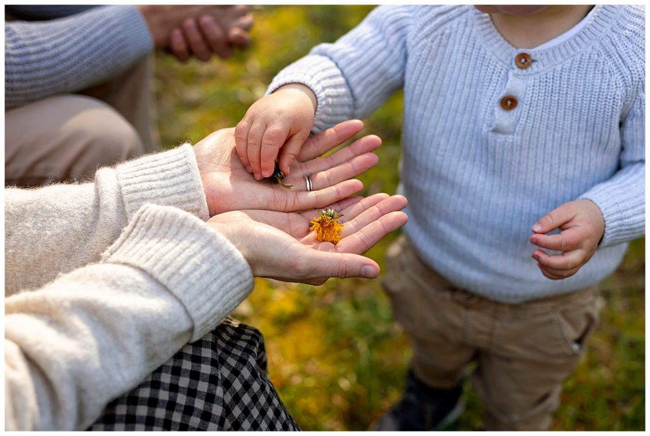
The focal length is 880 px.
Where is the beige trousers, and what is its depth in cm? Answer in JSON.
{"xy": [490, 339], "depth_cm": 103.3}
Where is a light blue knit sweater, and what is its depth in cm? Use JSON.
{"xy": [495, 143], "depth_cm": 91.4}
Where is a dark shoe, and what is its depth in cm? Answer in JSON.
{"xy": [423, 408], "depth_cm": 113.9}
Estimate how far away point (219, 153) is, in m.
0.917
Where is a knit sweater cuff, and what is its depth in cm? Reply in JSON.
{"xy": [185, 263], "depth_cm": 77.0}
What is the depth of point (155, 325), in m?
0.741
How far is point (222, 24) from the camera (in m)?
1.238
